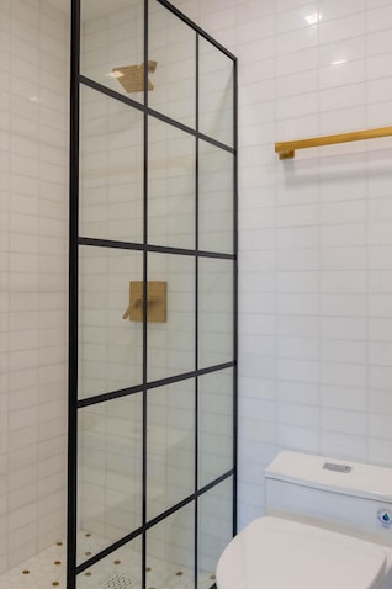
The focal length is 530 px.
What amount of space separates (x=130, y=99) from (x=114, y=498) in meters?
1.19

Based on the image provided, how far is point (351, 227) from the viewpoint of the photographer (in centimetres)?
200

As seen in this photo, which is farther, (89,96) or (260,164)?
(260,164)

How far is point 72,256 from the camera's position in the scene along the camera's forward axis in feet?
4.55

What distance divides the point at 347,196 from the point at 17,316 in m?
1.51

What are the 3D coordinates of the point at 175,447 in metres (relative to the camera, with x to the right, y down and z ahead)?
(-0.07, 0.53, 1.88)

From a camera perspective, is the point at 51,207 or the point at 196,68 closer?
the point at 196,68

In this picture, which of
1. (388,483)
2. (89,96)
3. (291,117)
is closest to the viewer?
(89,96)

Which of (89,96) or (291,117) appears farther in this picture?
(291,117)

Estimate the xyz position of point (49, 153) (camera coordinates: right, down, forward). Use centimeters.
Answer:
(-72, -70, 258)

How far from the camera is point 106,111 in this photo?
1.51 m

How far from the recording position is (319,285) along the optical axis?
207 centimetres

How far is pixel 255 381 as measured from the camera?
221cm

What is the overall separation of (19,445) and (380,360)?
5.28ft

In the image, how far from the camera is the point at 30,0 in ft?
8.02

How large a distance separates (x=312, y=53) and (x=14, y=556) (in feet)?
8.15

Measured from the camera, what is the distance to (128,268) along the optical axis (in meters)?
1.60

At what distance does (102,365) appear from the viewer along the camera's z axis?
150 centimetres

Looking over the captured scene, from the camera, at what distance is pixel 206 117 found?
2.06 metres

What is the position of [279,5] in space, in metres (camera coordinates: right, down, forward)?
(0.33, -1.17, 2.15)

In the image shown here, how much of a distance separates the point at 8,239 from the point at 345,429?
1.62 meters

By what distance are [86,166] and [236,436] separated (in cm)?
133

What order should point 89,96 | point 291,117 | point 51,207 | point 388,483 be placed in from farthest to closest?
point 51,207 → point 291,117 → point 388,483 → point 89,96
